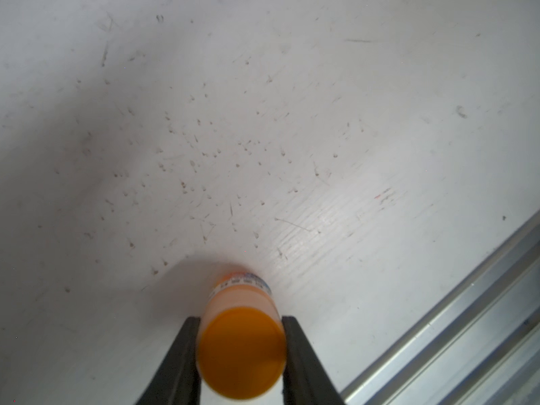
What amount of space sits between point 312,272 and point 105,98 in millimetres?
134

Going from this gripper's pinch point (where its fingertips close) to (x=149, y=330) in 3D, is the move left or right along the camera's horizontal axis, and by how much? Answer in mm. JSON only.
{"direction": "left", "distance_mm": 51}

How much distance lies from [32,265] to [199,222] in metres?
0.082

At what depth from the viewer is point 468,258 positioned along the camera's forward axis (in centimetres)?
14.5

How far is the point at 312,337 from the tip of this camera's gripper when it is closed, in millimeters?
50

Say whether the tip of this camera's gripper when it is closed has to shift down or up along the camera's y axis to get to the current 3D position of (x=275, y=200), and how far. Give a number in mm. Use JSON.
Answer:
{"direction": "up", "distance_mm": 50}

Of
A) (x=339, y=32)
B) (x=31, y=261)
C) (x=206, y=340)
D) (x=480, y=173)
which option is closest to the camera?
(x=206, y=340)

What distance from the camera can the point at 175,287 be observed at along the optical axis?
0.112 metres

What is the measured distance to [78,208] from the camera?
10.1 cm

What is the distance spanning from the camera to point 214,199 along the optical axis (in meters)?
0.115

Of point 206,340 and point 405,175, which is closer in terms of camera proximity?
point 206,340

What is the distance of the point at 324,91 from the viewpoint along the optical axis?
12.5 cm

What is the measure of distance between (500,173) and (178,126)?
0.603 ft

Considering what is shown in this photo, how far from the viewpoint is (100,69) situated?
3.98 inches

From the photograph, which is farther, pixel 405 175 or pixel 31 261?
pixel 405 175

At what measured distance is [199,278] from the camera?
4.50 inches

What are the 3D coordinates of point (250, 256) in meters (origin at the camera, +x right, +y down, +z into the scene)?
(-0.011, 0.026, 0.119)

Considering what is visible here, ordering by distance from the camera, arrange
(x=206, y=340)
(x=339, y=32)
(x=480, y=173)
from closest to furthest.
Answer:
(x=206, y=340) → (x=339, y=32) → (x=480, y=173)

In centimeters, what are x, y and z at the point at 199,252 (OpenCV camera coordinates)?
(-3.7, 2.4, 11.4)

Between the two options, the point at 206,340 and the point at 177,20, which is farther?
the point at 177,20

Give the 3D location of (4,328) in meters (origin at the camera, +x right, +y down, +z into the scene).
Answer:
(-0.128, 0.057, 0.096)

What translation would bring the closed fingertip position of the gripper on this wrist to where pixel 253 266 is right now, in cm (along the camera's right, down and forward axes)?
(0.2, -1.7, 2.4)

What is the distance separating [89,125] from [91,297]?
0.080 meters

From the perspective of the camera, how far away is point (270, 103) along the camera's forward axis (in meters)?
0.119

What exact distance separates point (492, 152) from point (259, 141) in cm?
13.6

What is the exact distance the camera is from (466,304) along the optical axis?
0.476ft

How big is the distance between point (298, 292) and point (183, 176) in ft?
0.275
